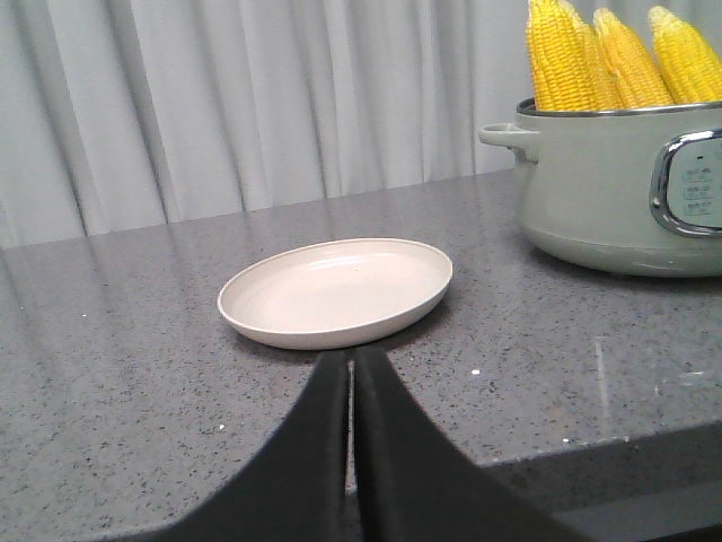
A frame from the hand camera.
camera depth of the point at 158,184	0.878 m
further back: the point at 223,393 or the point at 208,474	the point at 223,393
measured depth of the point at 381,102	0.871 m
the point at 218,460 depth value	0.315 m
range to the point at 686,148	0.378 m
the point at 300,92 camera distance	0.847 m
